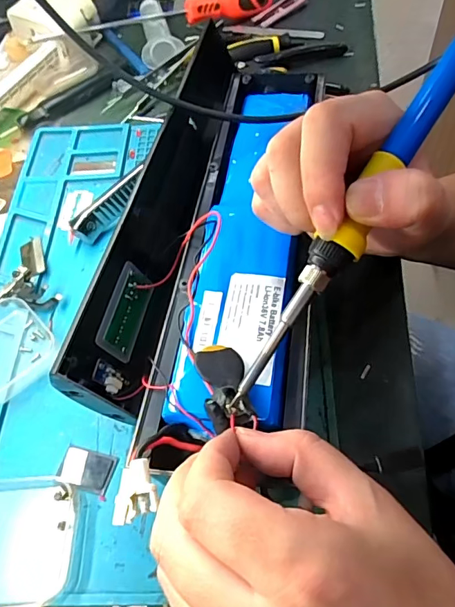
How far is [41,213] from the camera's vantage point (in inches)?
15.00

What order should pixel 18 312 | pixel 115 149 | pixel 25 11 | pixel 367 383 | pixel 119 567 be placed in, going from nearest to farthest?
pixel 119 567 → pixel 367 383 → pixel 18 312 → pixel 115 149 → pixel 25 11

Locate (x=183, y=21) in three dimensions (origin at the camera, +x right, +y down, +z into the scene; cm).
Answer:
(-4.3, -28.9, 48.4)

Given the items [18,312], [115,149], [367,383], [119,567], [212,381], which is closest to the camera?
[212,381]

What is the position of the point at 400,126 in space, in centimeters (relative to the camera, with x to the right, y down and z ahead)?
(7.6, -7.7, 19.8)

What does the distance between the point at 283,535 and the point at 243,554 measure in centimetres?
1.3

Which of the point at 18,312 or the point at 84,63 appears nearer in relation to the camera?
the point at 18,312

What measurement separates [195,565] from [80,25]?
1.649ft

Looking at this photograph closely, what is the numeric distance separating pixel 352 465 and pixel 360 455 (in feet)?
0.25

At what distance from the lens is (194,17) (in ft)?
1.57

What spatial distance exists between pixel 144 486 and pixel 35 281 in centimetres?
20.7

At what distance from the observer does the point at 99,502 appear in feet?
0.85

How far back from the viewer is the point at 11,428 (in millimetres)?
288

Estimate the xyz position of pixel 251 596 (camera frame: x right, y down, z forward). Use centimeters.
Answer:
(0.7, 8.8, 13.2)

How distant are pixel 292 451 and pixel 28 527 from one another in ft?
0.56

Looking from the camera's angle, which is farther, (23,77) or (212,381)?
(23,77)

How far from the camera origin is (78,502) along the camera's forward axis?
0.851ft

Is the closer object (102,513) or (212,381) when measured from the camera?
(212,381)

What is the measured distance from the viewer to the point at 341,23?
1.537 feet

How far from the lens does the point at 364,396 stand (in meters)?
0.27

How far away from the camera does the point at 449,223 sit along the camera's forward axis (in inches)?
12.52

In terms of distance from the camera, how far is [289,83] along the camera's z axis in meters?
0.36

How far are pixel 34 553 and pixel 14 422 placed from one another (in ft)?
0.26
